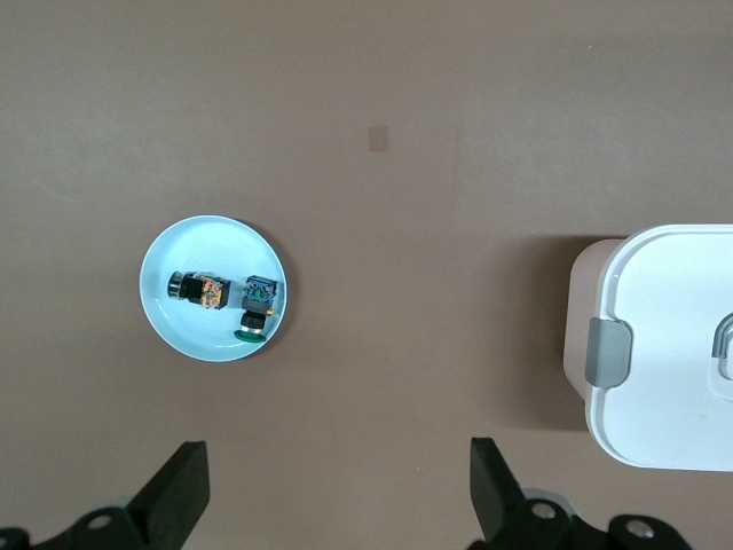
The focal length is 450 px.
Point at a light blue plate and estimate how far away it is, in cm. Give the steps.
Position in the image: (183, 246)
Edges: (140, 288), (286, 288)
Size in pixels = 286 - 140 = 146 px
Real size ≈ 18.5 cm
Depth = focal length × real size / size in pixels = 450 × 18.5 / 146 = 57.0 cm
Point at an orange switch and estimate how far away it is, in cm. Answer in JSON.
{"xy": [197, 289], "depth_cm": 53.6}
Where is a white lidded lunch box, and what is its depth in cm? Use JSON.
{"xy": [676, 344], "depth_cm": 40.5}
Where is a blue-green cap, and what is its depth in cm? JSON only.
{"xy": [259, 309], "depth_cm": 53.8}
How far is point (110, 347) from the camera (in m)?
0.583
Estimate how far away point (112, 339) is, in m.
0.581
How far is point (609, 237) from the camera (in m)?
0.538
